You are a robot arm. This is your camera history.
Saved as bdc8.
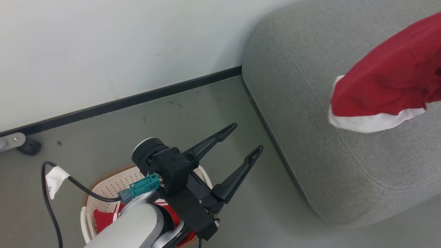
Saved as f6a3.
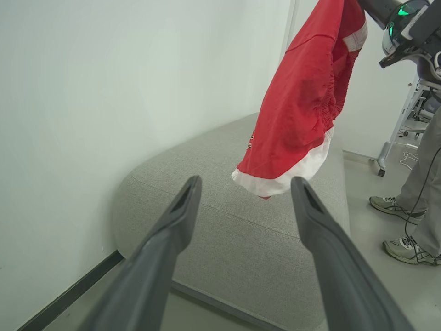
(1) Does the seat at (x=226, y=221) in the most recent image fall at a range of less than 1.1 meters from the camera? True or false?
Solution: True.
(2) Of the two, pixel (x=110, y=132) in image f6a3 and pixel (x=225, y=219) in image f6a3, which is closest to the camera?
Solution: Pixel (x=225, y=219) in image f6a3.
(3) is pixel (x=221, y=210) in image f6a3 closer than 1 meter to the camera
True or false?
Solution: True.
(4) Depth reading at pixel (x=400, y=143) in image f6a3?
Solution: 2.646 meters.
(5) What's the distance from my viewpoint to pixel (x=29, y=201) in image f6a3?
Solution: 0.441 meters.
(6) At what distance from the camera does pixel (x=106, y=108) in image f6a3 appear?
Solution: 0.533 meters.
